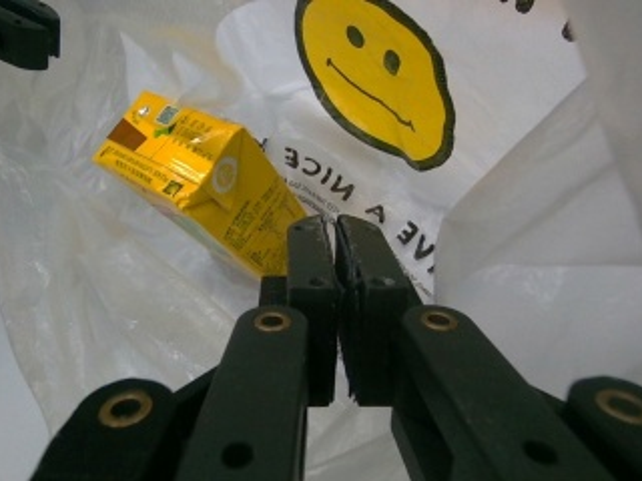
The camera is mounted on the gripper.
What is the depth value of pixel column 41, row 165?
A. 0.11 m
B. 0.06 m
C. 0.38 m
D. 0.20 m
C

Pixel column 209, row 97 is further than pixel column 167, row 301 by how much?
A. 0.26 m
B. 0.03 m
C. 0.12 m
D. 0.06 m
D

For this image, determine the depth of pixel column 223, row 291.
A. 0.26 m
B. 0.58 m
A

